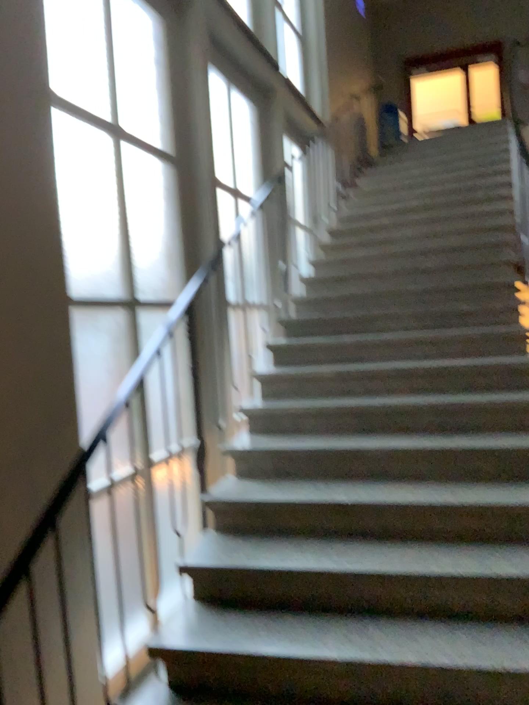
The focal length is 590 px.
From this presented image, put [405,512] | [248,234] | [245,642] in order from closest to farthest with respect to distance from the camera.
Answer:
1. [245,642]
2. [405,512]
3. [248,234]

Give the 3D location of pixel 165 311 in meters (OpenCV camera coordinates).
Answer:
(-0.54, -0.19, 3.29)

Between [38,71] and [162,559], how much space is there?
209 cm

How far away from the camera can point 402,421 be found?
2.91m

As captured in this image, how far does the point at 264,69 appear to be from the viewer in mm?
4727

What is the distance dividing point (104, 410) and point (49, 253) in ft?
2.74

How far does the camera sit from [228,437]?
367 cm

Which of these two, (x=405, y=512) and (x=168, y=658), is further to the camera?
(x=405, y=512)

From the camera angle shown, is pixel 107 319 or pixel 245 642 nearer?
pixel 245 642

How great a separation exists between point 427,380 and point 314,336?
0.93 metres

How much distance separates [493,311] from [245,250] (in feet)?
5.33

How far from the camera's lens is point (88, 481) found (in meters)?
2.07

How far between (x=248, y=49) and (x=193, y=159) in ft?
4.18

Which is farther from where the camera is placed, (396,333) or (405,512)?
(396,333)

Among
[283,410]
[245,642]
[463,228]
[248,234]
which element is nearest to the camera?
[245,642]

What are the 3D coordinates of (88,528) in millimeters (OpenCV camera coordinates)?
(-588, 618, 1989)

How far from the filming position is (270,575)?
2.27m

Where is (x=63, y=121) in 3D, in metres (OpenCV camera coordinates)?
(-0.91, -1.02, 2.69)

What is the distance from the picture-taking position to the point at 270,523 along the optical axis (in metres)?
2.54

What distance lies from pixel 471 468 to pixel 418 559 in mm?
566

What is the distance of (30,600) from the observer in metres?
1.85

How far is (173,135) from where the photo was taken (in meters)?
3.69

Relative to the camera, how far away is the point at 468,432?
109 inches
